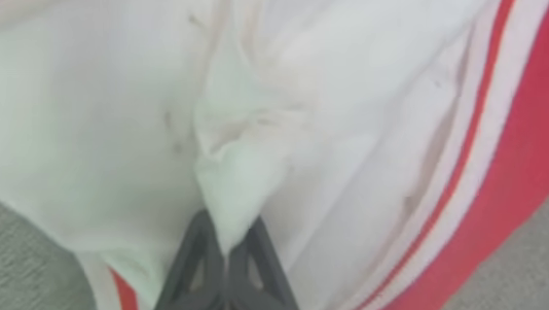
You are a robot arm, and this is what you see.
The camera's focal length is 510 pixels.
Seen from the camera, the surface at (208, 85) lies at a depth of 0.104 m.
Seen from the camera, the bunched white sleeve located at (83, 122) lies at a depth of 0.102 m.
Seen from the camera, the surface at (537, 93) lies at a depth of 0.131 m.
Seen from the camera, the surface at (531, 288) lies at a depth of 0.145 m.
